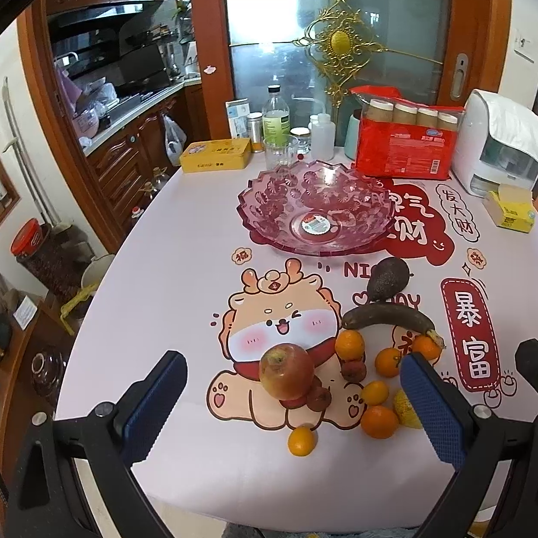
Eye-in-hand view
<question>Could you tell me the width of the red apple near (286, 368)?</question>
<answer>Approx. 2.5 in</answer>
